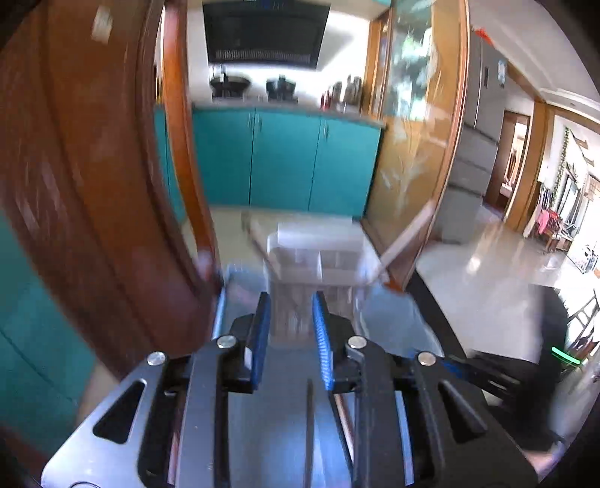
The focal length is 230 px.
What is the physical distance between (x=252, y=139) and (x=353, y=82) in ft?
3.128

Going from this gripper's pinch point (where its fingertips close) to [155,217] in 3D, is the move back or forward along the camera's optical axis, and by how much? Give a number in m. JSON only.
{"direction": "forward", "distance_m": 0.067}

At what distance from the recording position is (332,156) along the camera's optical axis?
1.464 metres

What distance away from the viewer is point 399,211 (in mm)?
1197

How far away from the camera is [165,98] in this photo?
0.237 meters

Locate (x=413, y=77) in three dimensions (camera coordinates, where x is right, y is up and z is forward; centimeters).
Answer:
(71.5, 95.7, 93.7)

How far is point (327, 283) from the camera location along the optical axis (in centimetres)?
28.0

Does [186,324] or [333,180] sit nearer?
[186,324]

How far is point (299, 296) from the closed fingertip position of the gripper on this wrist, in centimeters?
16.9

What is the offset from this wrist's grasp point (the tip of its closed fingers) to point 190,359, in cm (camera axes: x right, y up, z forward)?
(-3.5, -0.6, -6.3)

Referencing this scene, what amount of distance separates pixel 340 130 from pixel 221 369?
155.7cm

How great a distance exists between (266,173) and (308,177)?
289mm

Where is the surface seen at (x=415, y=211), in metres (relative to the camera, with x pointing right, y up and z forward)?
(0.628, 0.152, 1.030)

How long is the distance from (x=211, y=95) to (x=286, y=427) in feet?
6.898

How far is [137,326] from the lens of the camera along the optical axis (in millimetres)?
143

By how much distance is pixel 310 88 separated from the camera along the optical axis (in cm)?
161.1

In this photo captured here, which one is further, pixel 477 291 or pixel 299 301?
pixel 477 291

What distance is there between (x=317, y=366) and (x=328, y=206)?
1.443 metres

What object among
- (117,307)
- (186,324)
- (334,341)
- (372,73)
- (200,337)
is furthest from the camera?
(372,73)

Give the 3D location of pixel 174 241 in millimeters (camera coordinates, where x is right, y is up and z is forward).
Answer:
(-128, 0, 233)

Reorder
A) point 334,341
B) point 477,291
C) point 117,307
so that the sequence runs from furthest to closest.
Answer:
1. point 477,291
2. point 117,307
3. point 334,341

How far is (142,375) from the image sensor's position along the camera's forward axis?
0.053 meters

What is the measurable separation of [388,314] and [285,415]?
258 mm

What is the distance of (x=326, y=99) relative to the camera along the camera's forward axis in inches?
63.56

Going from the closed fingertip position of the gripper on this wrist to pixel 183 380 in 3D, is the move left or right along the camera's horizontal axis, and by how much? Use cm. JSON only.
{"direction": "left", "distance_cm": 3.5}

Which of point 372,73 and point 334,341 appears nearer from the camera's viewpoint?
point 334,341

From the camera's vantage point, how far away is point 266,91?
1475mm
